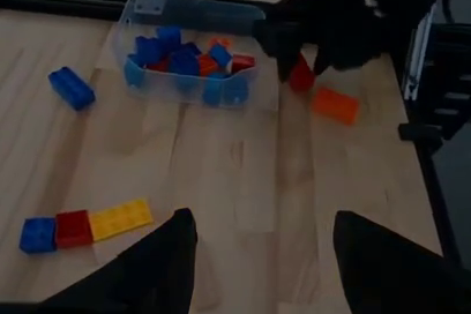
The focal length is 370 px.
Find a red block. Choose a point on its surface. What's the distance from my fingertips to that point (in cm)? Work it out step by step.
Where the fingertips would meet: at (270, 231), depth ≈ 11.0 cm
Red block: at (73, 221), depth ≈ 39.6 cm
Forward = object depth - fingertip depth = 39.6 - 11.0 = 28.6 cm
Right of the fingertips ≈ -18.3 cm
Down from the fingertips ≈ 4.0 cm
Distance = √(forward² + right² + down²) = √(28.6² + (-18.3)² + 4.0²) = 34.2 cm
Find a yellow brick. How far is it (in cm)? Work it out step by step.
Location: (113, 221)
Edge pixels: (91, 228), (149, 210)
Apparent size = √((149 - 91)² + (228 - 210)²) = 61 px
True size ≈ 6.3 cm
Distance from the camera = focal length × true size / apparent size = 370 × 6.3 / 61 = 38.2 cm
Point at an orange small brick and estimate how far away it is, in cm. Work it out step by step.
Location: (334, 105)
Edge pixels: (314, 97), (357, 114)
Apparent size = √((357 - 314)² + (114 - 97)²) = 46 px
True size ≈ 6.5 cm
Distance from the camera = focal length × true size / apparent size = 370 × 6.5 / 46 = 52.3 cm
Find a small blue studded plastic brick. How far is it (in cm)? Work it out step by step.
Location: (39, 226)
Edge pixels: (38, 217), (38, 253)
Apparent size = 253 - 217 = 36 px
True size ≈ 3.7 cm
Distance from the camera = focal length × true size / apparent size = 370 × 3.7 / 36 = 38.0 cm
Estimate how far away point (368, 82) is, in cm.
59.5
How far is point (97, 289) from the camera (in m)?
0.061
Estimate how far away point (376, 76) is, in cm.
60.4
